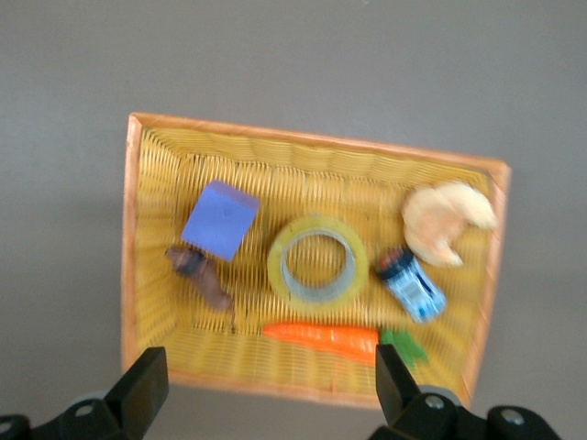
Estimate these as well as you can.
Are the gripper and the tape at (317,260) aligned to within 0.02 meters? no
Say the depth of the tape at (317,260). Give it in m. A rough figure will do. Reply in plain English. Measured from the camera, the tape at (317,260) is 0.44 meters away.
